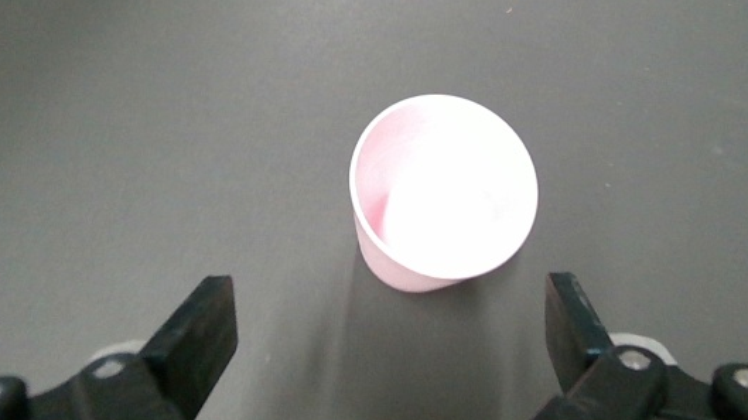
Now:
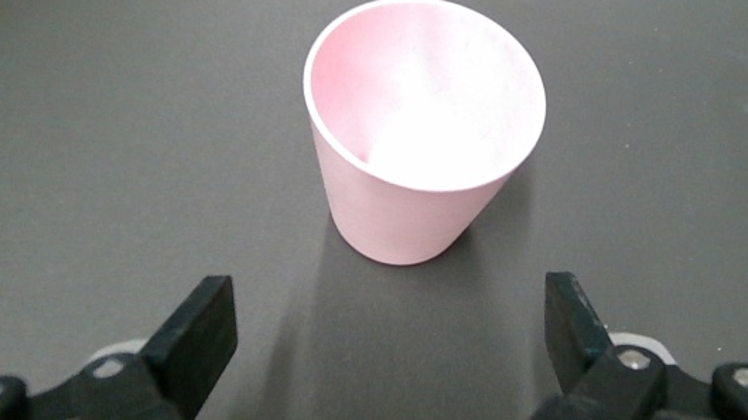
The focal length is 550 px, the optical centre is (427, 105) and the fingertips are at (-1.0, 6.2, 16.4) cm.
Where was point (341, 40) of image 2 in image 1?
[378, 131]
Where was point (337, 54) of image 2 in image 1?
[374, 140]
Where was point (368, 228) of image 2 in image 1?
[386, 271]
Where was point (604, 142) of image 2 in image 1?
[589, 180]
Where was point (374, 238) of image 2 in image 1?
[390, 276]
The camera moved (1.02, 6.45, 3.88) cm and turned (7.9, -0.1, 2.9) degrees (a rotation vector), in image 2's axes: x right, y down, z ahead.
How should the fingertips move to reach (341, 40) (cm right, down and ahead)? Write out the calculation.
In image 1: (378, 131)
Lens distortion: small
Without the rotation = (378, 131) rotated by (-7.9, 0.1, -2.9) degrees = (382, 210)
Parallax in y = 210 - 40 = 170 px
Pixels from centre = 210 - 105 = 105 px
Depth = (focal length * move down - pixels from centre * move ahead) / parallax = (550 * 6.45 - 105 * 3.88) / 170 = (3547.5 - 407.4) / 170 = 3140.1 / 170 = 18.5 cm
Right of the camera = (x - centre x) * depth / focal length = (341 - 427) * 18.5 / 550 = -2.9 cm
Down from the camera = (y - centre y) * depth / focal length = (40 - 105) * 18.5 / 550 = -2.2 cm
From the fingertips = (right, down, depth) - fingertips = (-2.9, -2.2, 18.5) - (-1.0, 6.2, 16.4) = (-1.9, -8.4, 2.1) cm
Is that point where the fingertips would close? no
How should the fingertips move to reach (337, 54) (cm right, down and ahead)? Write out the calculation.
In image 1: (374, 140)
Lens distortion: small
Without the rotation = (374, 140) rotated by (-7.9, 0.1, -2.9) degrees = (378, 220)
Parallax in y = 220 - 54 = 166 px
Pixels from centre = 220 - 105 = 115 px
Depth = (focal length * move down - pixels from centre * move ahead) / parallax = (550 * 6.45 - 115 * 3.88) / 166 = (3547.5 - 446.2) / 166 = 3101.3 / 166 = 18.7 cm
Right of the camera = (x - centre x) * depth / focal length = (337 - 427) * 18.7 / 550 = -3.1 cm
Down from the camera = (y - centre y) * depth / focal length = (54 - 105) * 18.7 / 550 = -1.7 cm
From the fingertips = (right, down, depth) - fingertips = (-3.1, -1.7, 18.7) - (-1.0, 6.2, 16.4) = (-2.1, -7.9, 2.3) cm
Is that point where the fingertips would close? no
